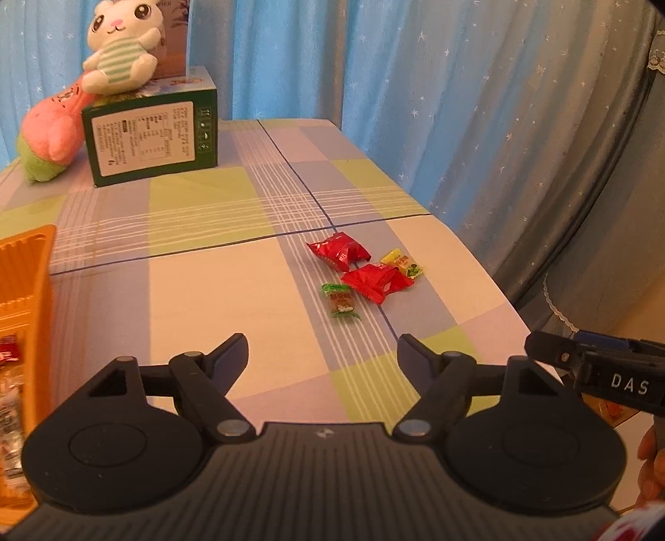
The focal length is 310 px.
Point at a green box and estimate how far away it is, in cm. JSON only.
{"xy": [152, 135], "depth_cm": 36.3}
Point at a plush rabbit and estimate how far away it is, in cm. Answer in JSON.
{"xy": [121, 45], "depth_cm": 27.8}
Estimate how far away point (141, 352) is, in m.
0.223
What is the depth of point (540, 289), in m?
1.038
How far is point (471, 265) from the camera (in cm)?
37.5
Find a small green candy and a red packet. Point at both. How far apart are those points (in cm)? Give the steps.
Small green candy: at (340, 300), depth ≈ 28.4 cm
Red packet: at (339, 250), depth ≈ 30.8 cm
Difference in the image plane ≈ 4.6 cm
Depth difference = 30.8 - 28.4 = 2.4 cm
Total distance = sqrt(difference in the image plane^2 + depth difference^2) = sqrt(4.6^2 + 2.4^2) = 5.2 cm
